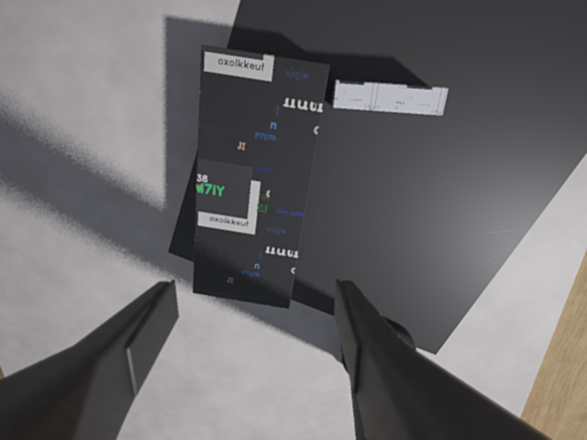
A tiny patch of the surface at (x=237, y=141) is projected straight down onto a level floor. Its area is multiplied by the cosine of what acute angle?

0 deg

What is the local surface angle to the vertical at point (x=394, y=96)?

90 deg

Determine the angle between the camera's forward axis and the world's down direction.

22 deg

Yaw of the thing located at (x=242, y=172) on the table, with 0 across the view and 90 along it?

82 deg

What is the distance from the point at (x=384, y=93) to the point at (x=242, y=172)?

13.7 cm

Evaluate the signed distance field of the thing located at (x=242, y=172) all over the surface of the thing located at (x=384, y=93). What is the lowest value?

0.7 cm

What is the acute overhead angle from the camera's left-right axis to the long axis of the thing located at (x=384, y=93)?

4 deg

